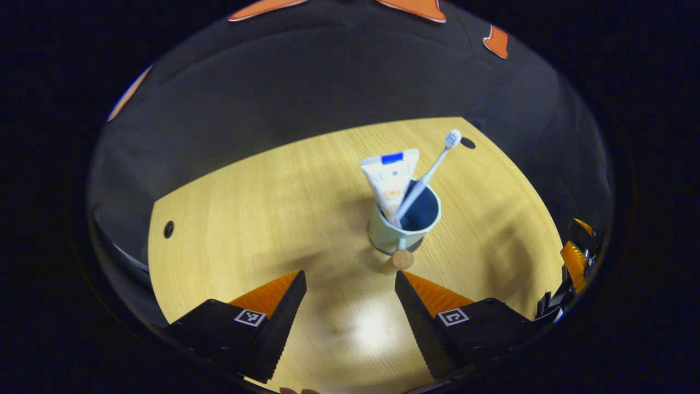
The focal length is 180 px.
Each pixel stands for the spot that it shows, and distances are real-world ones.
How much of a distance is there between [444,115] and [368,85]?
335 mm

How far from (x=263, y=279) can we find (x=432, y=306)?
266 millimetres

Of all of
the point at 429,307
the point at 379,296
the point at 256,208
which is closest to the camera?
the point at 429,307

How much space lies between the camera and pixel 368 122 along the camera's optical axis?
0.422 meters

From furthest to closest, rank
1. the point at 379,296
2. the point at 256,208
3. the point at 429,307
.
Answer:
the point at 256,208, the point at 379,296, the point at 429,307

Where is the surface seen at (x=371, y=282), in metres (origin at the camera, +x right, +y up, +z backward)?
(0.035, -0.146, -0.243)

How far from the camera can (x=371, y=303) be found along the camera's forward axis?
22.5 centimetres

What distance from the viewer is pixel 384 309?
21.8 cm

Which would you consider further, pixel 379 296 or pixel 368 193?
pixel 368 193

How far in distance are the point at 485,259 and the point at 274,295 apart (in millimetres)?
360

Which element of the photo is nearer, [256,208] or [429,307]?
[429,307]

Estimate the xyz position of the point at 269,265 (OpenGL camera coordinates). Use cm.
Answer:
(-13.5, -12.6, -25.8)

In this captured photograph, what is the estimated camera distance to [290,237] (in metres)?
0.285

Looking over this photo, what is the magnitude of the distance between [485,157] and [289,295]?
57.7cm

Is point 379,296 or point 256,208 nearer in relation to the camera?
point 379,296

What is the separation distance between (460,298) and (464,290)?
21.8cm

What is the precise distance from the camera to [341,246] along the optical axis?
0.277m

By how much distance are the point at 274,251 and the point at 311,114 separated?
1.073 feet

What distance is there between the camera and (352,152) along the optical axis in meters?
0.388

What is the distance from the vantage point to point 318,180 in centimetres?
34.9

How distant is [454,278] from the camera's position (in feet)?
0.776

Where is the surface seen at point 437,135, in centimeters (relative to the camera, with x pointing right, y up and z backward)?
(25.6, 21.1, -42.9)

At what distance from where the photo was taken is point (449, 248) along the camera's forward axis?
268 millimetres
